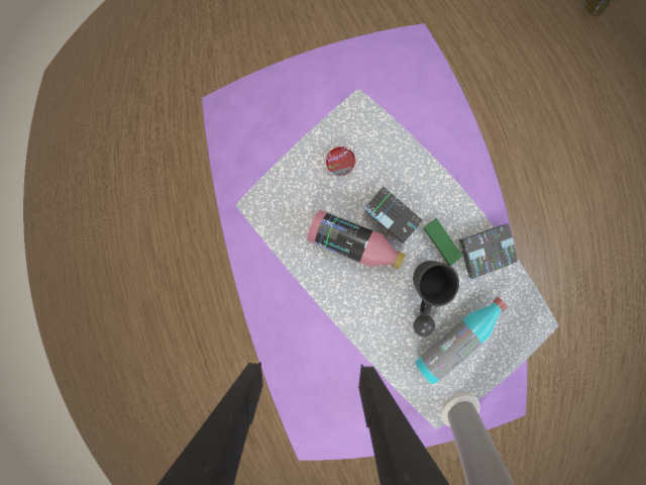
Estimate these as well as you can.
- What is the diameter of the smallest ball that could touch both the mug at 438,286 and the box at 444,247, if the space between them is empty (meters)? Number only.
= 0.01
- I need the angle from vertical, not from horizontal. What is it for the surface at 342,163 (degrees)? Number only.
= 90
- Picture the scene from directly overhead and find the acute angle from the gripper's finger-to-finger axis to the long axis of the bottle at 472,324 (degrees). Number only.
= 45
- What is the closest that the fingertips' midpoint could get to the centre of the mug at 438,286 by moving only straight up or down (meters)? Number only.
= 0.13
